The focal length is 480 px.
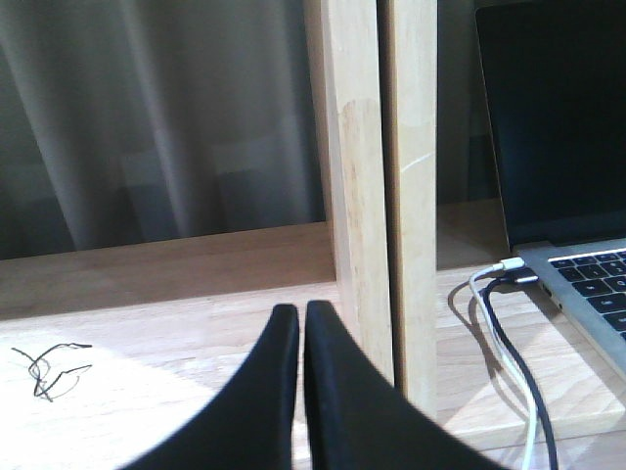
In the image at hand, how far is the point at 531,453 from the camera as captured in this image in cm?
28.2

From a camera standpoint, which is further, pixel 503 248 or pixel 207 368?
pixel 503 248

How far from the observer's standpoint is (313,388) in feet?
0.297

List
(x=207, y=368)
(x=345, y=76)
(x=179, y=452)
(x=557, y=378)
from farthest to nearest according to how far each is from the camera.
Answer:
(x=207, y=368) → (x=557, y=378) → (x=345, y=76) → (x=179, y=452)

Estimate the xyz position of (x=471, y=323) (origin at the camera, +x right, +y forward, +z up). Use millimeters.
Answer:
(130, 372, -84)

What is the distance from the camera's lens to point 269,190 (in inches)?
24.23

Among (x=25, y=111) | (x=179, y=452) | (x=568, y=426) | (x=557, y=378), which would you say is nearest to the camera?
(x=179, y=452)

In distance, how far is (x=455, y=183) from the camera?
1.942 ft

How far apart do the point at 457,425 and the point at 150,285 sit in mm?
315

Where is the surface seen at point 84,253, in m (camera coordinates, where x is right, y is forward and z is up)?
(-0.256, 0.575, -0.046)

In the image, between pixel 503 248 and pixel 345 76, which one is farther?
pixel 503 248

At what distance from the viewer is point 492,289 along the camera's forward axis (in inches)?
15.48

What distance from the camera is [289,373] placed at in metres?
0.085

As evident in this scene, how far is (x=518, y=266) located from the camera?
0.412 m

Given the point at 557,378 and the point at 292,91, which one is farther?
the point at 292,91

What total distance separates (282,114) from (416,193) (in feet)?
1.292

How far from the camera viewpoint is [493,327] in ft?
1.138

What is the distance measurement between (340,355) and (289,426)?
0.073 ft

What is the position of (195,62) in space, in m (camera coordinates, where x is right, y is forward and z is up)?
(-0.122, 0.557, 0.175)

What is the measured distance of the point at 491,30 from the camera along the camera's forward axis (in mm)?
438

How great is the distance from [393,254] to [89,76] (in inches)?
18.22

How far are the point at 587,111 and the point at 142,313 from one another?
0.441m

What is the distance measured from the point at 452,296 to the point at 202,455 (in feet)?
1.231
